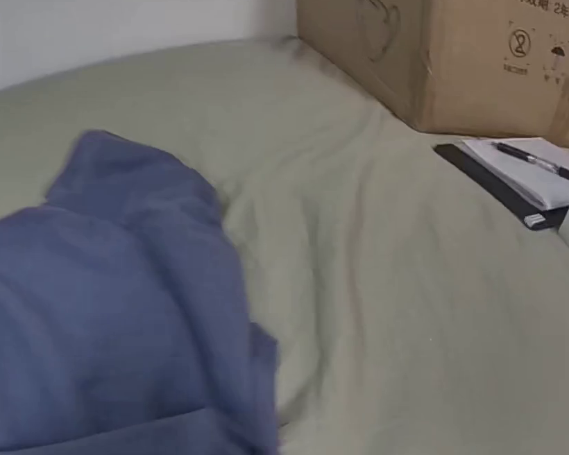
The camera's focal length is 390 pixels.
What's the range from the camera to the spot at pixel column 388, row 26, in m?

Approximately 0.537 m.

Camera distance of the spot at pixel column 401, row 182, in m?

Its depth is about 0.405 m.

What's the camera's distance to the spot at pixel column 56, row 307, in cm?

Roughly 23.2 cm from the viewpoint.

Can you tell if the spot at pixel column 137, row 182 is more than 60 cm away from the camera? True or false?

false

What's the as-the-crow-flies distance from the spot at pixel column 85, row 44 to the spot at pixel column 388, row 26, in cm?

Straight line: 71.7 cm.

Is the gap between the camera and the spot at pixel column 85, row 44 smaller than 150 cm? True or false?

true

